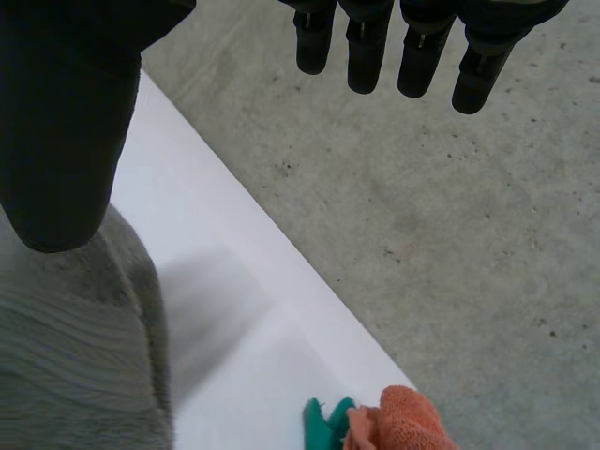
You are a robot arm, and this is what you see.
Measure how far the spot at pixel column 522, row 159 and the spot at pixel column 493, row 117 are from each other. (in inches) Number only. 2.7
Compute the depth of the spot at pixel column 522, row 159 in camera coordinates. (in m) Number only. 0.485
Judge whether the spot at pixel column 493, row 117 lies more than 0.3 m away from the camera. Yes.
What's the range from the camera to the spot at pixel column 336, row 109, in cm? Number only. 54.3
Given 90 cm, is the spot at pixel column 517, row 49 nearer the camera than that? Yes.
